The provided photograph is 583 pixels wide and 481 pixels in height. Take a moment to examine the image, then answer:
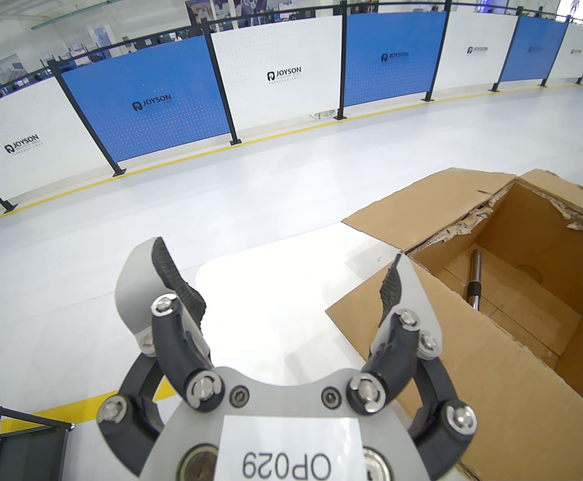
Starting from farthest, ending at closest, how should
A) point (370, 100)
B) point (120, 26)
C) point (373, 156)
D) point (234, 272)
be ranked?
point (120, 26), point (370, 100), point (373, 156), point (234, 272)

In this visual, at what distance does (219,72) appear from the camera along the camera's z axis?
2.166m

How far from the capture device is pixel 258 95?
241.8 centimetres

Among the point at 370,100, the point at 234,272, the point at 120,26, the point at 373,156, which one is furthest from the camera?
the point at 120,26

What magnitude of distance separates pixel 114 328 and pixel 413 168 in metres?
2.466

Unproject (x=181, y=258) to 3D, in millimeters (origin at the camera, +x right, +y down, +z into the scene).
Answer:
(-656, 79, 1406)

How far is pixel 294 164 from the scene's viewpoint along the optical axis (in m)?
2.159

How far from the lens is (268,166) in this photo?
2.197m

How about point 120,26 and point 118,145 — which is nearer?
point 118,145

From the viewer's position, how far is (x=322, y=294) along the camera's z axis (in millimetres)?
1078

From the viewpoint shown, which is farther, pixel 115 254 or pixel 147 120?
pixel 147 120

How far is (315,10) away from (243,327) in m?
2.990

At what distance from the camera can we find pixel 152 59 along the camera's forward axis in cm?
193.0

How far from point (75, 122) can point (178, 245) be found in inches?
75.73

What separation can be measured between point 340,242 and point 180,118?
2.251m

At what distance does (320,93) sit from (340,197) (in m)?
1.729

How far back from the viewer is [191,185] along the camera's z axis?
2.082 m

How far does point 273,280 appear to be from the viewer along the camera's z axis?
1175 mm

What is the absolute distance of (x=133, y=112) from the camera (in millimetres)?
2148

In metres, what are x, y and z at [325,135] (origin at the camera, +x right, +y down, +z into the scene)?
(0.517, -1.340, 2.610)

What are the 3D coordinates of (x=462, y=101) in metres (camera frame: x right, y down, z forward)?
(2.701, -2.160, 3.046)

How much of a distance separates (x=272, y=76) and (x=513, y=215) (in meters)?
2.560
